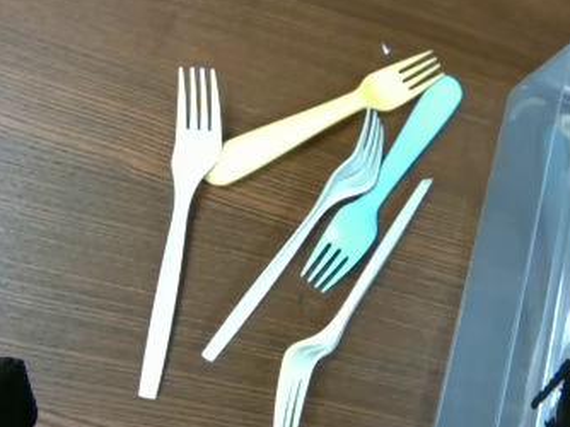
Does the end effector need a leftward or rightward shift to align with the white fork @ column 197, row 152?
left
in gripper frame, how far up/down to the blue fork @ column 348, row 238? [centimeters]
8.5 centimeters down
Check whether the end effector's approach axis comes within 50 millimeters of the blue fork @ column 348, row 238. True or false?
false
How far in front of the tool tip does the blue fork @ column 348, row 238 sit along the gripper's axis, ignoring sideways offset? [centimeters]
19.0 centimeters
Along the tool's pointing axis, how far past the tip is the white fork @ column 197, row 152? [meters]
0.205 meters
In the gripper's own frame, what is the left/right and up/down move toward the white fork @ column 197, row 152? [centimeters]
5.3 centimeters left; 4.1 centimeters down
